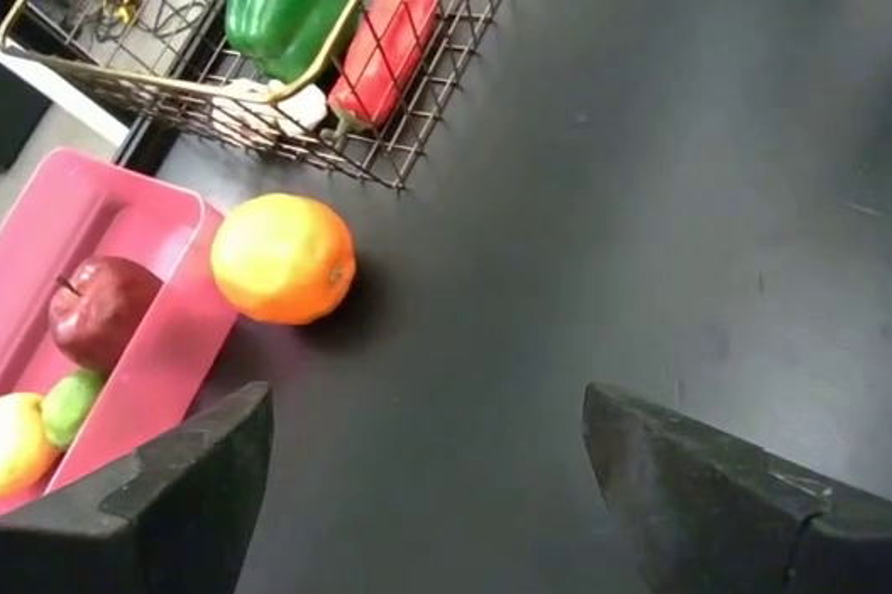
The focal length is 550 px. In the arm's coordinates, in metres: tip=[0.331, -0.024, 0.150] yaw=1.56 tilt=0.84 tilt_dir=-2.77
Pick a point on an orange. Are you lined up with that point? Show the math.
Orange: pixel (281, 256)
Spot straight below the gripper: (540, 484)
Offset right in the picture ≈ -0.103 m
Offset up in the picture ≈ 0.106 m
Picture right, in the arm's axes = (cos(yaw), sin(yaw)) = (cos(1.56), sin(1.56)) = (0.011, 1.000)
Picture up, in the arm's axes = (-sin(yaw), cos(yaw)) = (-1.000, 0.011)
Move = offset right * picture right + offset up * picture up = -0.103 * (0.011, 1.000) + 0.106 * (-1.000, 0.011) = (-0.107, -0.102) m
New position = tip + move = (0.331, -0.024) + (-0.107, -0.102) = (0.224, -0.126) m
Distance to move = sqrt((-0.107)^2 + (-0.102)^2) = 0.148 m
Lined up (within 0.02 m)? 0.148 >= 0.02, so no
